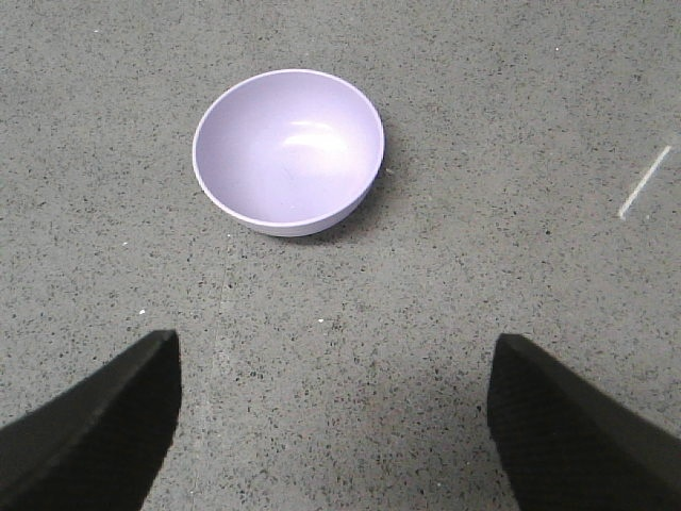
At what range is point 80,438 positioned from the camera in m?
0.07

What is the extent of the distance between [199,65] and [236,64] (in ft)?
0.11

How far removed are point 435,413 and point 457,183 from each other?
174mm

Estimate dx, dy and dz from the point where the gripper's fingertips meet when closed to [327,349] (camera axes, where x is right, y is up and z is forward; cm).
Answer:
(-0.8, -4.6, 23.7)

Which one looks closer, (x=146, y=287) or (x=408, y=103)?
(x=146, y=287)

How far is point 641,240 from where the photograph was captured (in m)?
0.38

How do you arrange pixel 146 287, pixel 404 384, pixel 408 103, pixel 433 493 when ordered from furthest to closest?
1. pixel 408 103
2. pixel 146 287
3. pixel 404 384
4. pixel 433 493

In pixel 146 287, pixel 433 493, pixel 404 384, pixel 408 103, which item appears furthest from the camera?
pixel 408 103

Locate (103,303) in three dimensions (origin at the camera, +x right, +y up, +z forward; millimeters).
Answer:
(-171, -47, 384)

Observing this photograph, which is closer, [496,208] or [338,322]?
[338,322]

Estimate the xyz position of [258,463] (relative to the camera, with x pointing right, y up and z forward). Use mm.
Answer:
(-50, -140, 329)

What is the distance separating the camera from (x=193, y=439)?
33.8 centimetres

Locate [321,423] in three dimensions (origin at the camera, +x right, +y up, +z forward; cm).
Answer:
(-1.1, -11.8, 33.7)

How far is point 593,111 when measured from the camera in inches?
17.10

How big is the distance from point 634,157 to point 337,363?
0.28 m

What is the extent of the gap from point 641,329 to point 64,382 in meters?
0.39

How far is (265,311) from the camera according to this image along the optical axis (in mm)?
373

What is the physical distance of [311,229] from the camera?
0.35 meters

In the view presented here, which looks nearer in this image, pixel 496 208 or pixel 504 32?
pixel 496 208

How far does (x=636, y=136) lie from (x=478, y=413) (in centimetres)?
25.6

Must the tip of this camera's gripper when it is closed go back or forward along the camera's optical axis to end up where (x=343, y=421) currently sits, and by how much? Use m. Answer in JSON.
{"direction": "forward", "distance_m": 0.216}

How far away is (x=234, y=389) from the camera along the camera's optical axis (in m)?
0.35

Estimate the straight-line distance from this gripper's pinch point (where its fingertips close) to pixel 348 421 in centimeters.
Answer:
23.3

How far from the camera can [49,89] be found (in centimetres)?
48.4

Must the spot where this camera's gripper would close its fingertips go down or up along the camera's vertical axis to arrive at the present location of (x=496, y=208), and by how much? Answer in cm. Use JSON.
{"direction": "up", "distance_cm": 5.3}

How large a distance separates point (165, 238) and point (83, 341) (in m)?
0.09

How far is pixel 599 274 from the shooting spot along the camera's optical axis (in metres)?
0.37
